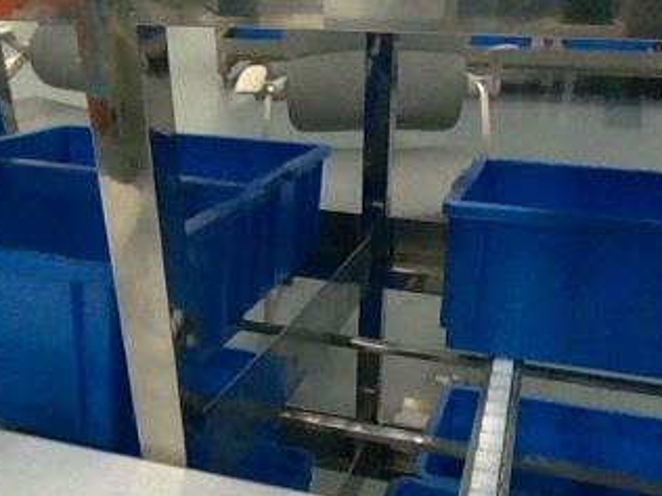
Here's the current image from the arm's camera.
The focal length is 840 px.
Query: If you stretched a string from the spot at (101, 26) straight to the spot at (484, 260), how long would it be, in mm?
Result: The distance is about 559 millimeters.
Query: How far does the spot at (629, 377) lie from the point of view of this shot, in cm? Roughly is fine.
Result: I'd estimate 99 centimeters.
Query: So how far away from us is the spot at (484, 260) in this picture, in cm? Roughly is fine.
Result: 92 centimeters, roughly.
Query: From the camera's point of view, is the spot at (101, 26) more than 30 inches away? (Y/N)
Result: N
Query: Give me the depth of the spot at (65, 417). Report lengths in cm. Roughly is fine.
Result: Somewhere near 69 centimeters.
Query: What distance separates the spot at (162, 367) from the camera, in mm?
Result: Roughly 561 millimeters.
